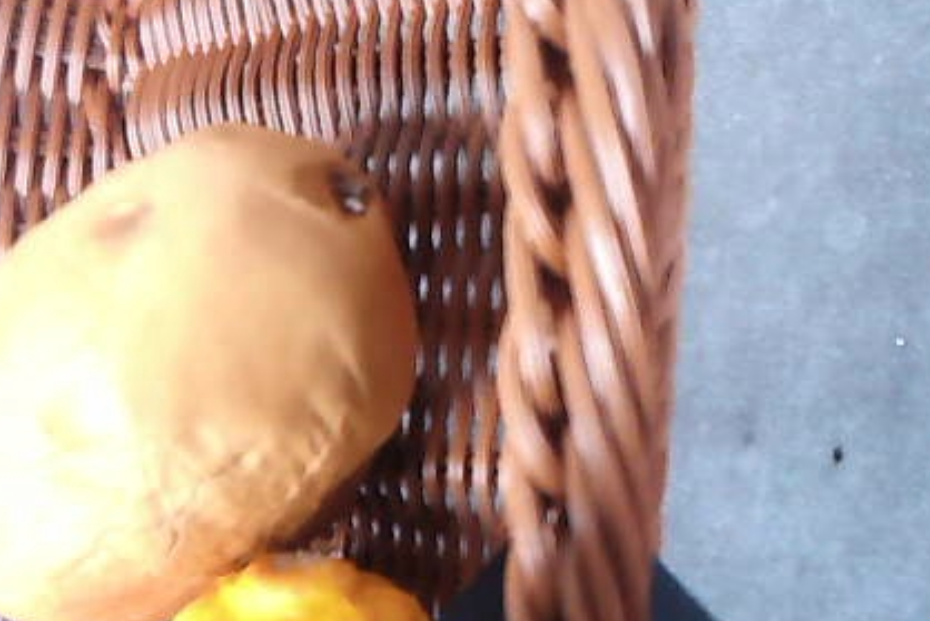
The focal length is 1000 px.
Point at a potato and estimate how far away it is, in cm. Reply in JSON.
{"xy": [181, 361], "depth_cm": 13.4}
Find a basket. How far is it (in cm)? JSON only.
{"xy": [452, 1], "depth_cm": 18.0}
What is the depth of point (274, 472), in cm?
13.9
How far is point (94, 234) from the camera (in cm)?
14.2
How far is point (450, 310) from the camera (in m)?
0.18
